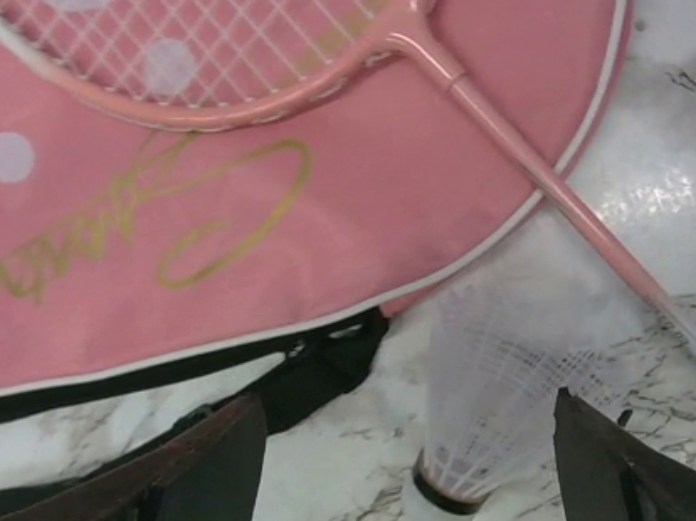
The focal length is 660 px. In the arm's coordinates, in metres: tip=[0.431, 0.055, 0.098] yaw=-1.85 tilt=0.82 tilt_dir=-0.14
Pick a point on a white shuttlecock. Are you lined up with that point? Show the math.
White shuttlecock: pixel (503, 353)
Where the gripper would land if lowered vertically: (452, 370)
Gap right in the image ≈ 0.018 m
Gap up in the image ≈ 0.006 m
Image right, in the arm's axes = (cos(yaw), sin(yaw)) = (cos(-1.85), sin(-1.85)) = (-0.276, -0.961)
Image up, in the arm's axes = (-sin(yaw), cos(yaw)) = (0.961, -0.276)
Move = gap right × image right + gap up × image up = 0.018 × (-0.276, -0.961) + 0.006 × (0.961, -0.276) = (0.001, -0.019) m
Goal = tip + move = (0.431, 0.055) + (0.001, -0.019) = (0.432, 0.036) m
Distance to move = √(0.001² + (-0.019)²) = 0.019 m
Lined up (within 0.02 m)? 0.019 < 0.02, so yes
